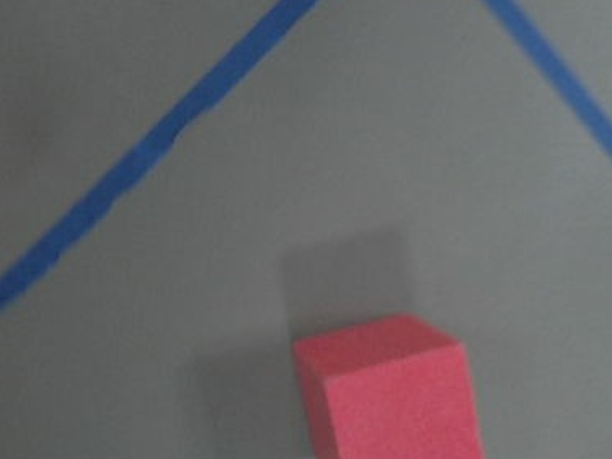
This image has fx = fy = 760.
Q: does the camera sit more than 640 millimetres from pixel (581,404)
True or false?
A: False.
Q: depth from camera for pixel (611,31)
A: 281 millimetres.
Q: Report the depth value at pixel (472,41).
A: 271 millimetres.
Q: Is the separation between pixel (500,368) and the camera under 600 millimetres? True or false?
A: True.
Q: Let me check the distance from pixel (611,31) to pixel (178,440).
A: 215 millimetres.
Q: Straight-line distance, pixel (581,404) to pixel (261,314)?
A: 133 millimetres.
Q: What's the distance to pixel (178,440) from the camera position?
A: 264 millimetres.
